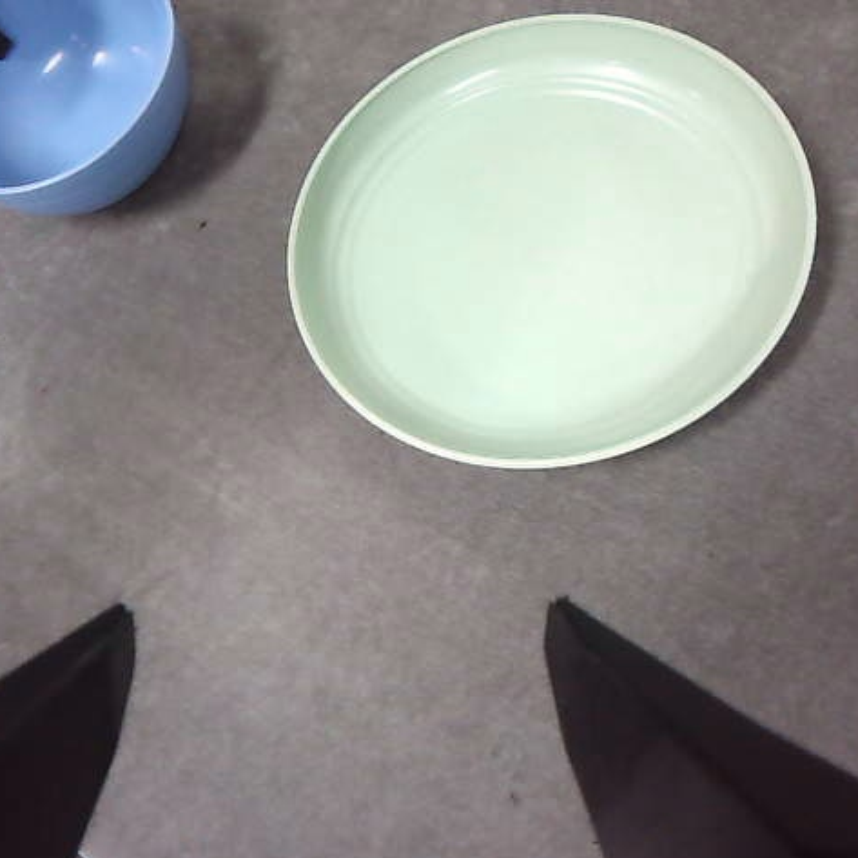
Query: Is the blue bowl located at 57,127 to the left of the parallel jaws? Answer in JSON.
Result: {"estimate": true}
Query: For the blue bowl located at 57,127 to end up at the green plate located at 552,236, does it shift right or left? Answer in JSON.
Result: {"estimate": "right"}
